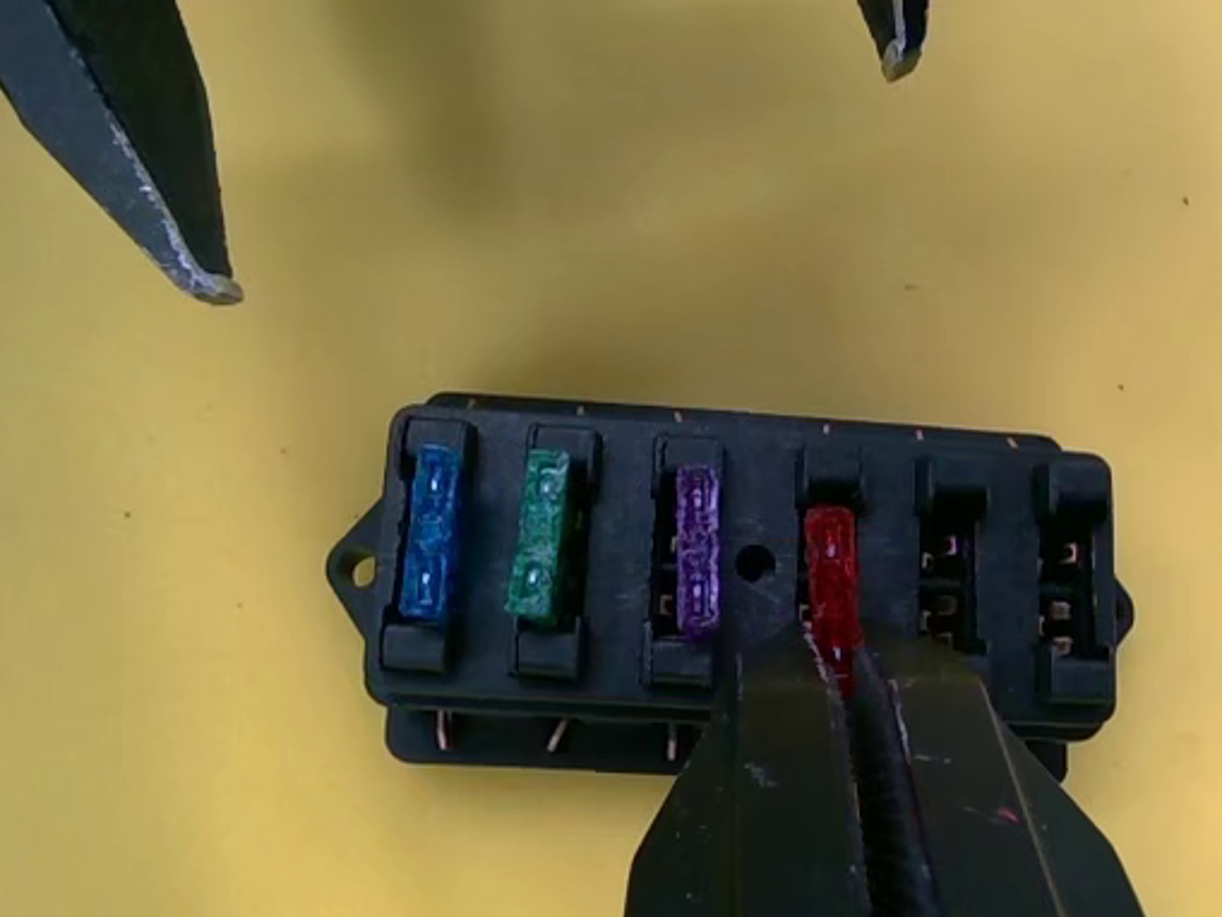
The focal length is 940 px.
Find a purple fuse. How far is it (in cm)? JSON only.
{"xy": [697, 514], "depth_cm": 11.5}
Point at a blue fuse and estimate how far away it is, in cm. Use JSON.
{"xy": [430, 550], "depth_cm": 11.1}
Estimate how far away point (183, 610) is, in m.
0.13
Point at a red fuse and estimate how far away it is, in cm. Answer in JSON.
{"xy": [827, 526], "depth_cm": 11.1}
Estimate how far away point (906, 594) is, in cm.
11.7
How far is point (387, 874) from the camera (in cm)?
12.1
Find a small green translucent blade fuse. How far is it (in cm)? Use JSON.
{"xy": [534, 598], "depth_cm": 10.9}
